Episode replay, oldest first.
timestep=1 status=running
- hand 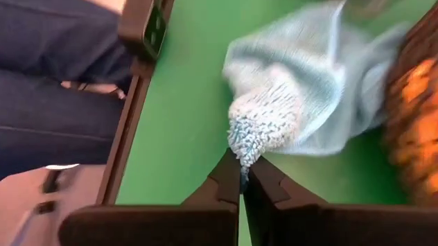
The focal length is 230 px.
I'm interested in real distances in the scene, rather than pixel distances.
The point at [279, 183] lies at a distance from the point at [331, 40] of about 16.7 centimetres.
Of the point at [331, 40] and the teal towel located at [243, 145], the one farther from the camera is the point at [331, 40].
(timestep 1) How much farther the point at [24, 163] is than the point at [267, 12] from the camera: 11.1 centimetres.
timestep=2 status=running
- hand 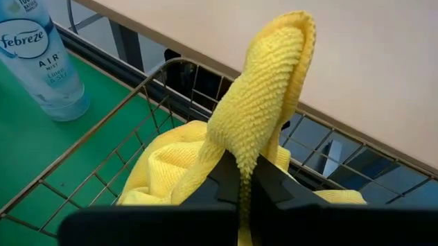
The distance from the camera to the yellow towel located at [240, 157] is 8.8 centimetres.
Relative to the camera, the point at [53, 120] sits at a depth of 31.5 centimetres.
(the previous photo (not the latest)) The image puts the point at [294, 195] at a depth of 6.2 centimetres.
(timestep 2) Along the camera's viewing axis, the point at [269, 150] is 9.7 centimetres out.
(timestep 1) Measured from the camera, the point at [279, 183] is 6.9 centimetres away.
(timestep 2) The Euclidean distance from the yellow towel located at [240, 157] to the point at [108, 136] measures 28.0 centimetres.
